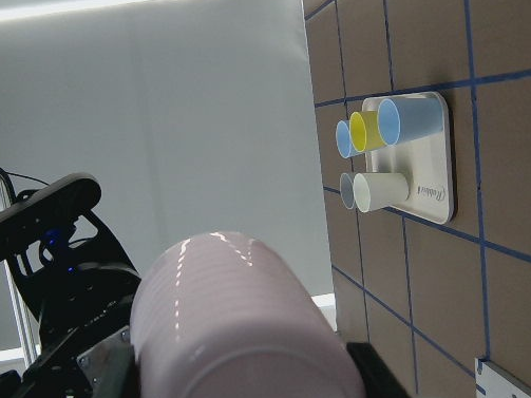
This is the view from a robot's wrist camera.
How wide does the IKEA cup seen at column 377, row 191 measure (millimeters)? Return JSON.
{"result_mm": 66}
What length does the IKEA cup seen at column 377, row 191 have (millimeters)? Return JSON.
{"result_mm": 98}
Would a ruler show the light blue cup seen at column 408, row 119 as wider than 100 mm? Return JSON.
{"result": false}
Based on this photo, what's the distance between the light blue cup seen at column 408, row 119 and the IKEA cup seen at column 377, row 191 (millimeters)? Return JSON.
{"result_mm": 200}
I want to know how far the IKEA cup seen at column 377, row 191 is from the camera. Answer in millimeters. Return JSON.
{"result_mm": 924}
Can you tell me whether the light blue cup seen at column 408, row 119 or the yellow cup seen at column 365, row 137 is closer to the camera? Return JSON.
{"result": "light blue cup"}
